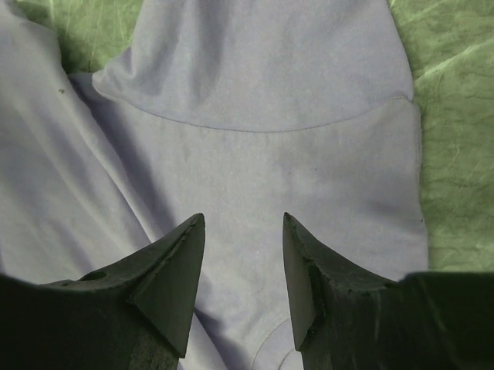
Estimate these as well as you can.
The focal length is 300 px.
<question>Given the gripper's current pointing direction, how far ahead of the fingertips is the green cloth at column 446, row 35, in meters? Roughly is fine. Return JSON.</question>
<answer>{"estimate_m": 0.08}</answer>
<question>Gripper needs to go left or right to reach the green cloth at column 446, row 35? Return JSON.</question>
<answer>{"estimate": "right"}</answer>
